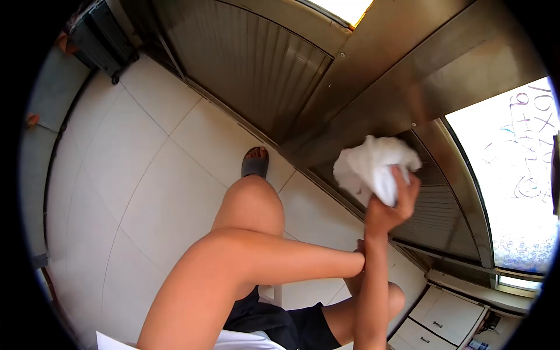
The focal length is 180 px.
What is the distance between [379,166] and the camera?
23.8 centimetres

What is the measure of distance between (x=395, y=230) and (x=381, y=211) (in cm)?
64.3

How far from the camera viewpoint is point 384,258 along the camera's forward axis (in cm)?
29.0

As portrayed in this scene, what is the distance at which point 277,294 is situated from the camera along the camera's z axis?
61.3 cm

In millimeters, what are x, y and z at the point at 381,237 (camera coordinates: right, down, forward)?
(164, 116, 292)

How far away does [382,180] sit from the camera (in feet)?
0.805

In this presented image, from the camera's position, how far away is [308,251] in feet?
0.800

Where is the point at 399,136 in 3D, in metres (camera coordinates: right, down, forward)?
(0.166, -0.060, 0.240)

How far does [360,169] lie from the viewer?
0.253m

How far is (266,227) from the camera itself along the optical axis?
24.4 centimetres

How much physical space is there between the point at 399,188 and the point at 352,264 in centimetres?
16.0

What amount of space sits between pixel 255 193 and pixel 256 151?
51.5 cm

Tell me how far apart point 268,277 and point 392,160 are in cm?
23.3

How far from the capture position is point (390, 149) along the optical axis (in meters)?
0.236

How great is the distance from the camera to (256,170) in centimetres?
74.6

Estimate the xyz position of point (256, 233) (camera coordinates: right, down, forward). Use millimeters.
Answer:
(-49, 78, 228)

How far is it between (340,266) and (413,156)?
21.8cm
